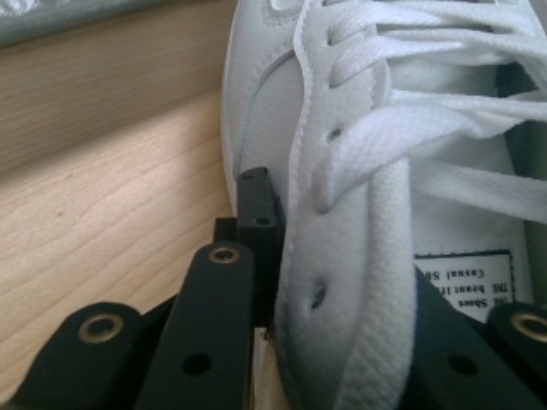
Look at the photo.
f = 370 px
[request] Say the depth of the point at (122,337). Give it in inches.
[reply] 2.3 inches
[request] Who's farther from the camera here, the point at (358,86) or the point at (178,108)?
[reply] The point at (178,108)
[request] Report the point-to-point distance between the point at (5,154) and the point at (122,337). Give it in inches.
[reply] 4.6 inches
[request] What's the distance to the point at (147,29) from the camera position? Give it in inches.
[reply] 6.9 inches
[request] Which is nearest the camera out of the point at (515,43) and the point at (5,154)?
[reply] The point at (515,43)
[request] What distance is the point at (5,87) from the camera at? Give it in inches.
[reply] 5.6 inches
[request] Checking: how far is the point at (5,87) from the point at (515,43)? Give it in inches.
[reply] 6.9 inches
